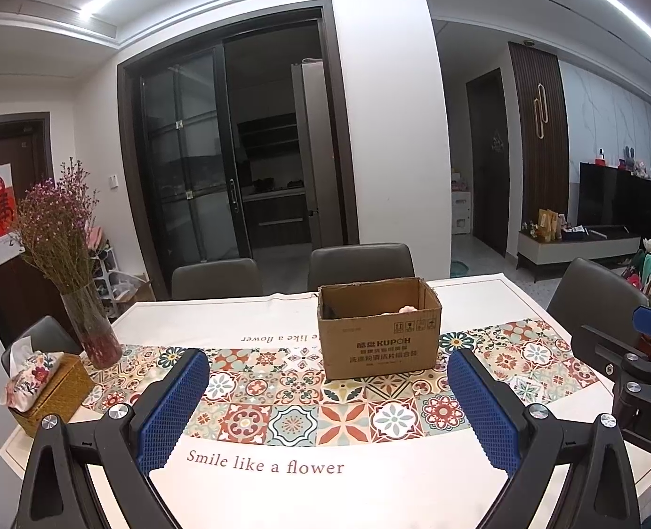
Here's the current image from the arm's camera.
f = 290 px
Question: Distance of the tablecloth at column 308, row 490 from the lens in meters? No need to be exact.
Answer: Depth: 0.3 m.

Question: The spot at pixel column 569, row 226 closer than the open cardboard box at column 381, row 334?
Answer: No

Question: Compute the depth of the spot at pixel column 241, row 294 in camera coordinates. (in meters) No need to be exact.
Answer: Depth: 1.0 m.

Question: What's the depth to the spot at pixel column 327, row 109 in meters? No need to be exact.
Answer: It's roughly 1.6 m from the lens.

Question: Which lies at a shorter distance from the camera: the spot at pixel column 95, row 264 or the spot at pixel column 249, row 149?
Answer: The spot at pixel column 95, row 264 sits closer.

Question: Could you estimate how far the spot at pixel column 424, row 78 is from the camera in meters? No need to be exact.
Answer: Somewhere near 1.4 m.

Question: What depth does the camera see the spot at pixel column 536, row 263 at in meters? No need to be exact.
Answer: I'd say 2.1 m.

